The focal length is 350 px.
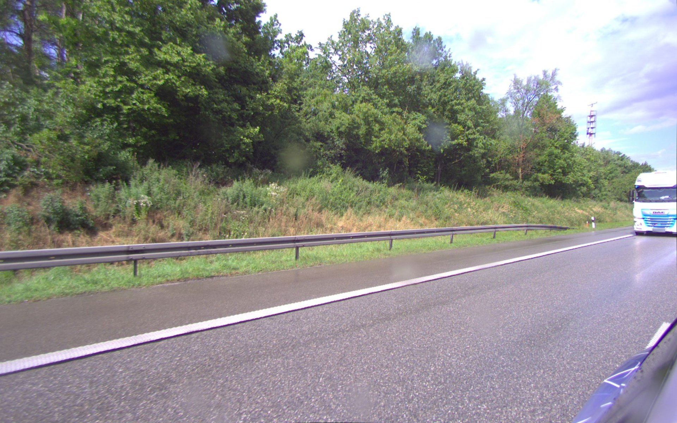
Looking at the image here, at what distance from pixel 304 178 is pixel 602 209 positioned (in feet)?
138

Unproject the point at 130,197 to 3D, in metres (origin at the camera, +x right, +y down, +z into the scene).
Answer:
(-6.02, -0.29, 10.36)

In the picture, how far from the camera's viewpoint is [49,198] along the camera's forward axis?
905 centimetres

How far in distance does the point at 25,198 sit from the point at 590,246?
63.3 feet

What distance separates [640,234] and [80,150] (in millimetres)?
29030

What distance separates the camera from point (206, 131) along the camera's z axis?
54.0 ft

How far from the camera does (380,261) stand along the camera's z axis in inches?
387

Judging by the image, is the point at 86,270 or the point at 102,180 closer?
the point at 86,270

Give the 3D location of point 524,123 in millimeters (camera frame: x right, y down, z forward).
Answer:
(24669, -10464, 45395)

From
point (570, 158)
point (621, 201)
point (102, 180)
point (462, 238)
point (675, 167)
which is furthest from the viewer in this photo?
point (621, 201)

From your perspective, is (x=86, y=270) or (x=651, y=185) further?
(x=651, y=185)

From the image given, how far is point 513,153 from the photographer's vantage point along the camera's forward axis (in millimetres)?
36741

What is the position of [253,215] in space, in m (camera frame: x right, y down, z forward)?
(-3.01, 0.29, 13.15)

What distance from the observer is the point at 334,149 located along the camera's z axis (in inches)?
779

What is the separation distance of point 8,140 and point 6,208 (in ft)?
9.88

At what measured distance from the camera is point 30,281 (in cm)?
669

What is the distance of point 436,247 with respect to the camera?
13.4 m

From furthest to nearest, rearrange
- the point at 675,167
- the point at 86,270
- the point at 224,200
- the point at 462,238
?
the point at 675,167, the point at 462,238, the point at 224,200, the point at 86,270

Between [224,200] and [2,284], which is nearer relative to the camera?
[2,284]

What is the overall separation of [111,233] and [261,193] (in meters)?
5.34

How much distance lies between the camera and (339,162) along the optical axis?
875 inches

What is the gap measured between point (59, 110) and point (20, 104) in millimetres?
1225

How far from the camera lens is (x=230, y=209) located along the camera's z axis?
41.0 ft
